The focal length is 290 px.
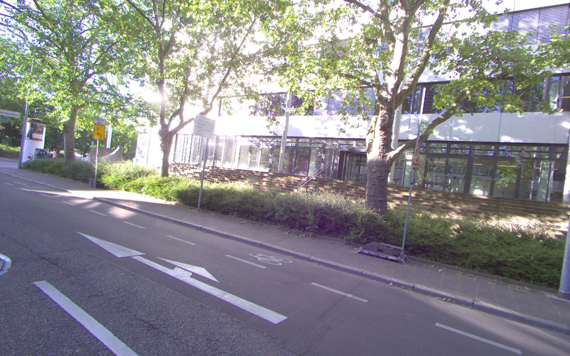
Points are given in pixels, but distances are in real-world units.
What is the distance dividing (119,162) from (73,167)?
2.42m

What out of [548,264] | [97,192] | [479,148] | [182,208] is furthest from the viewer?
[479,148]

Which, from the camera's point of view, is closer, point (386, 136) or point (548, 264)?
point (548, 264)

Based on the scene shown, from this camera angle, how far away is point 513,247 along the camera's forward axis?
286 inches

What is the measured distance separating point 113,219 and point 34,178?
12675 millimetres

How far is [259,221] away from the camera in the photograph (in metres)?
10.2

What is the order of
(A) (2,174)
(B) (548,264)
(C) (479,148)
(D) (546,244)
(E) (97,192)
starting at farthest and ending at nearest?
(C) (479,148) → (A) (2,174) → (E) (97,192) → (D) (546,244) → (B) (548,264)

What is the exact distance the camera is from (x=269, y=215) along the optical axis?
9.77m

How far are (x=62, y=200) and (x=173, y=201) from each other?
3826 millimetres

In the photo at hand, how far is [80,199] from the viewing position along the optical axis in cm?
1151

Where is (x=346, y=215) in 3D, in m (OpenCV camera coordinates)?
(1.74, 0.82, 8.43)

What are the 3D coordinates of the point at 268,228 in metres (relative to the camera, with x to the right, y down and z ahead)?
(-0.57, 1.34, 9.63)

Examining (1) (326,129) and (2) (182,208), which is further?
(1) (326,129)

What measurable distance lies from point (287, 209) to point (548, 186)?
15.8 metres

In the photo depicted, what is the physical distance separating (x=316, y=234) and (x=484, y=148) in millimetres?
19216

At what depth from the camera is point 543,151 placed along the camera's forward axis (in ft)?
53.3

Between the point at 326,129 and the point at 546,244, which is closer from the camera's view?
the point at 546,244

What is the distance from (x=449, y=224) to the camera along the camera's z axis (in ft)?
27.7

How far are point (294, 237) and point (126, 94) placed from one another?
1800 centimetres

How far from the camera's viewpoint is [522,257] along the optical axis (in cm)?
659

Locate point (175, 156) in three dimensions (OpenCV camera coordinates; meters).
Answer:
(-12.47, -3.21, 33.11)

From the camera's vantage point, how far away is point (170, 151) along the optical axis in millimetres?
14186

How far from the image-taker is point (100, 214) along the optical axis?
8.80 meters
